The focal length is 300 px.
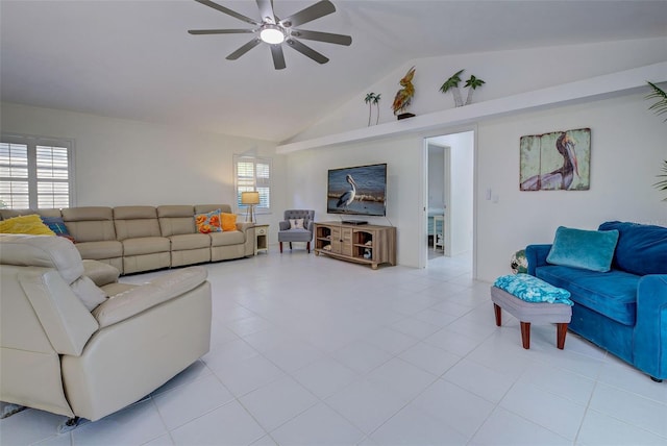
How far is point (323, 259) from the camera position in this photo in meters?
5.70

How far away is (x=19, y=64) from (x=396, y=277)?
210 inches

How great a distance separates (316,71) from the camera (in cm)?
452

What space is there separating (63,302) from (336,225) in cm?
450

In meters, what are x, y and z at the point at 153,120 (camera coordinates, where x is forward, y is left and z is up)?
(5.41, 3.22, 1.84)

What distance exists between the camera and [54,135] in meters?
4.69

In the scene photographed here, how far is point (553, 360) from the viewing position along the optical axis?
2141 millimetres

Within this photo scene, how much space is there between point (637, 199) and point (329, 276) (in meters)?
3.54

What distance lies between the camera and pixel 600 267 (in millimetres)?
2600

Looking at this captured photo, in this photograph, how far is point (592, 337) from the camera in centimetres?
232

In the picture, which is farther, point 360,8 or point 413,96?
point 413,96

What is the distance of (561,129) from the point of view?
3406 millimetres

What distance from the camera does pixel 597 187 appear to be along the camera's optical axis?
10.5 feet

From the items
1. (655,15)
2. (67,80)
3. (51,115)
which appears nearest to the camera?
(655,15)

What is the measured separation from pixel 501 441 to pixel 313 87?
499cm

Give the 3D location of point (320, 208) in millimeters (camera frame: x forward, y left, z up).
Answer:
(6754, 291, 315)

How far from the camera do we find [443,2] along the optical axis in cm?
287

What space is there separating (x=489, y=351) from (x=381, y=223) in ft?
11.2

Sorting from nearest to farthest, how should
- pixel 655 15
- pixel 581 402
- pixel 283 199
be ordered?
pixel 581 402 < pixel 655 15 < pixel 283 199

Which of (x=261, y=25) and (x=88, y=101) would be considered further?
(x=88, y=101)

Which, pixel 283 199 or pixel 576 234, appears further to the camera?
pixel 283 199

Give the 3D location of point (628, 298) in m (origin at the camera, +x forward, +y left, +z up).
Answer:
(2.03, -1.99, -0.51)

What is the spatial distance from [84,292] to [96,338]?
9.1 inches
